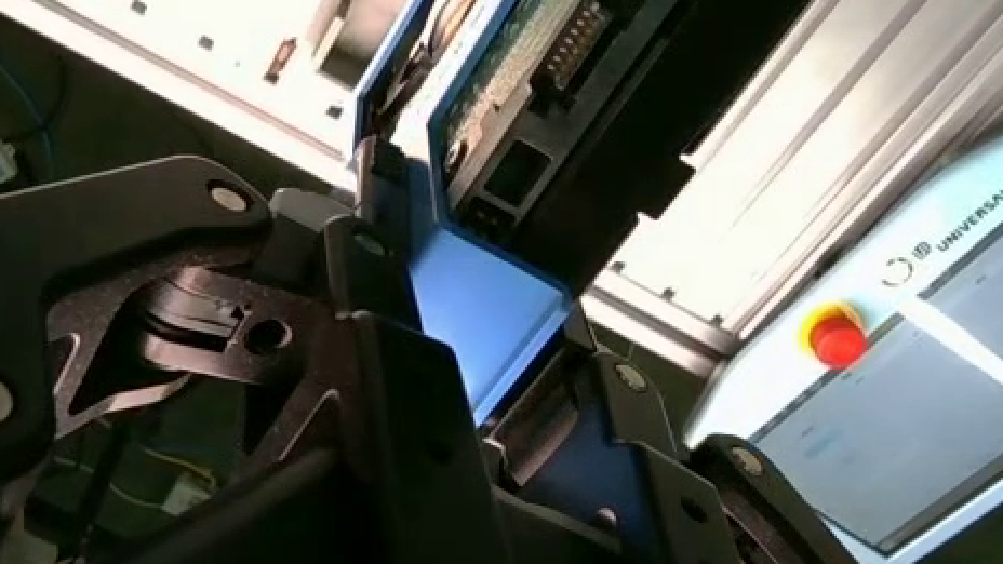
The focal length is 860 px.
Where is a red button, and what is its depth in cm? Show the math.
Position in the image: (835, 338)
Opposite edges: (818, 360), (855, 323)
Size in pixels = sqrt((855 - 818)**2 + (360 - 323)**2) = 52 px
Real size ~ 2.9 cm
Depth = focal length * real size / size in pixels = 860 * 2.9 / 52 = 48.0 cm
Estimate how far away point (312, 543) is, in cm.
7.6
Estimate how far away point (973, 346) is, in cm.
51.7
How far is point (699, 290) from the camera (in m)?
0.541
